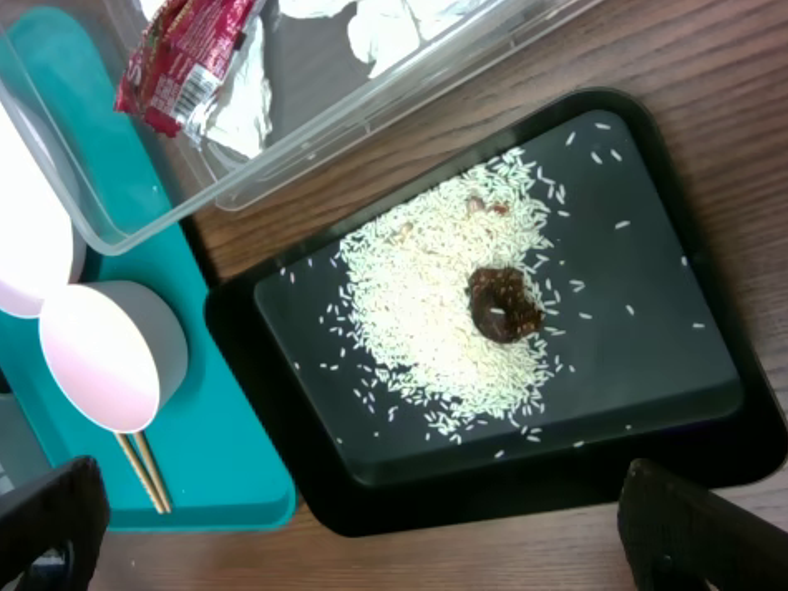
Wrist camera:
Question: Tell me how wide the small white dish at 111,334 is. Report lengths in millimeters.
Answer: 116mm wide.

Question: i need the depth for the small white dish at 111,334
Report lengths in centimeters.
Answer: The depth is 41.1cm.

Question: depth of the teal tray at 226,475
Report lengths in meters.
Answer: 0.450m, roughly.

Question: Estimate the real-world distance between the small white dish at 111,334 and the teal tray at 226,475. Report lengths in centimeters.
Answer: Around 14.9cm.

